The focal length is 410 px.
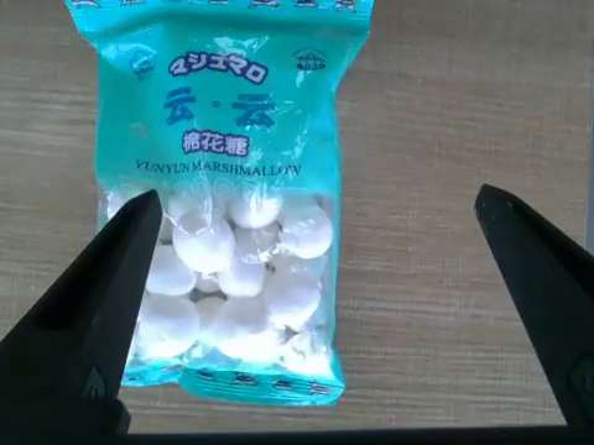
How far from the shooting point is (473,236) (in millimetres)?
242

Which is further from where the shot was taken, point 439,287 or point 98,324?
point 439,287

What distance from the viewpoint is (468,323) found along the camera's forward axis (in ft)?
0.79

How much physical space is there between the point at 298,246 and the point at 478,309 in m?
0.13

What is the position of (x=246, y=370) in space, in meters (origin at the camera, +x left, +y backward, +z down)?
(0.025, -0.196, 0.073)

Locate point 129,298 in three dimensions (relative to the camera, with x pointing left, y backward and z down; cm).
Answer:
(4.0, -9.5, 1.8)

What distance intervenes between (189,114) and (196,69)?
0.069 ft

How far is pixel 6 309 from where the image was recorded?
0.22 metres

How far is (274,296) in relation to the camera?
0.622ft

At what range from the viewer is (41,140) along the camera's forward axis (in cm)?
22.2

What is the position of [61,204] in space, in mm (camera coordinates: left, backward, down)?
(132, -222, -10)

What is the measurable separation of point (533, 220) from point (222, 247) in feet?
0.41

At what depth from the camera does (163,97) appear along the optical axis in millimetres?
181

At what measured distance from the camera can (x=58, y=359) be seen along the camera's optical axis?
0.07 metres

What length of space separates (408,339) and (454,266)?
51 millimetres

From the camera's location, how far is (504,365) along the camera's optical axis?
24.0 cm

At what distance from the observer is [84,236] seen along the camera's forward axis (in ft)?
0.72

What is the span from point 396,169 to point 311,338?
0.11m

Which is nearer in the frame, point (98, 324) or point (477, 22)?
point (98, 324)

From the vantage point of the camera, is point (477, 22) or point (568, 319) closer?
point (568, 319)

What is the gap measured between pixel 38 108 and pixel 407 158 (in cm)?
21.4
